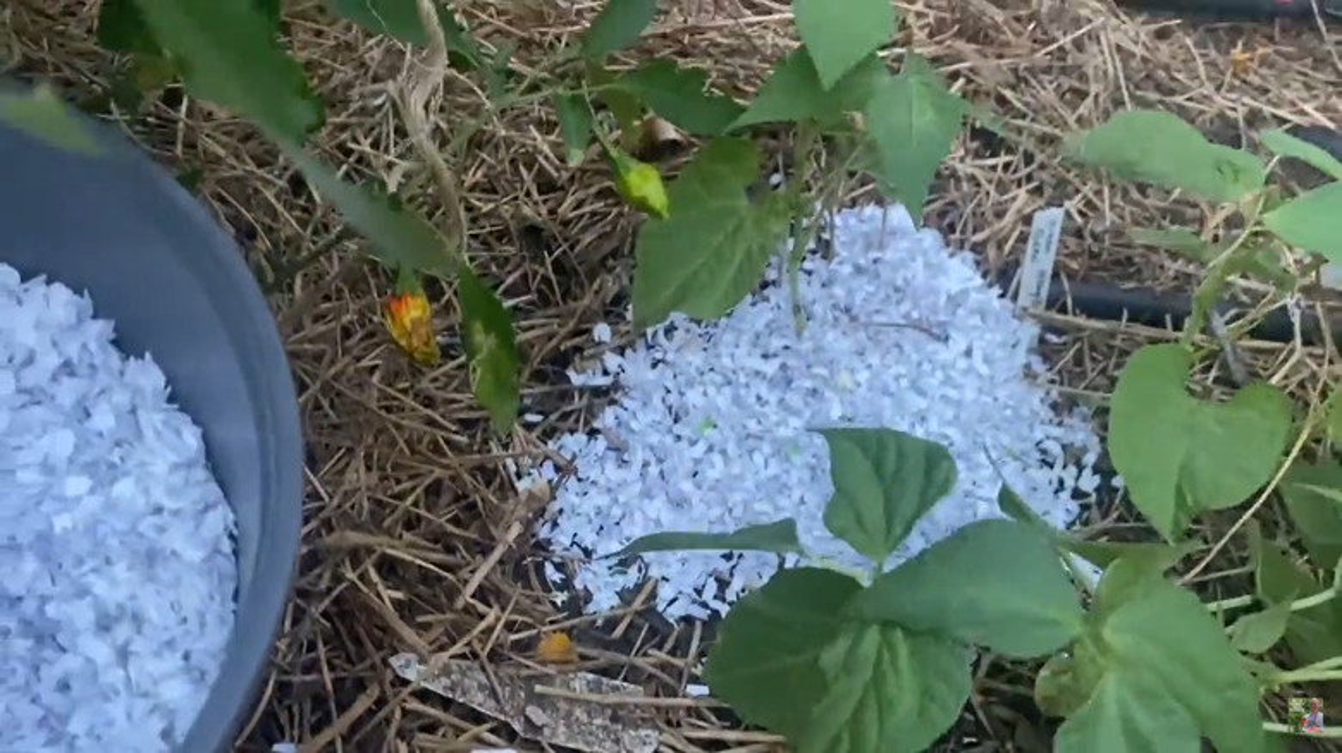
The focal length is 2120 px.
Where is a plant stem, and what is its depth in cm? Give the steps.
Pixel: (799, 219)
Endpoints: (797, 332), (804, 121)
Apparent size = √((804 − 797)² + (332 − 121)²) = 211 px
Real size ≈ 11.4 cm
Distance = focal length × real size ÷ apparent size = 2120 × 11.4 ÷ 211 = 114.5 cm
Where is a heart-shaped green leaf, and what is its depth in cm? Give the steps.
Pixel: (981, 592)
Endpoints: (857, 595), (1076, 593)
Apparent size = √((1076 − 857)² + (595 − 593)²) = 219 px
Real size ≈ 9.9 cm
Distance = focal length × real size ÷ apparent size = 2120 × 9.9 ÷ 219 = 95.8 cm
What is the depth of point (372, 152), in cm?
125.7
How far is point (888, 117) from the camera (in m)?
1.044
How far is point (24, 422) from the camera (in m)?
1.090
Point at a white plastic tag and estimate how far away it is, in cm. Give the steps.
Pixel: (1040, 258)
Endpoints: (1028, 308), (1052, 207)
Apparent size = √((1052 − 1028)² + (308 − 207)²) = 104 px
Real size ≈ 6.1 cm
Distance = focal length × real size ÷ apparent size = 2120 × 6.1 ÷ 104 = 124.3 cm
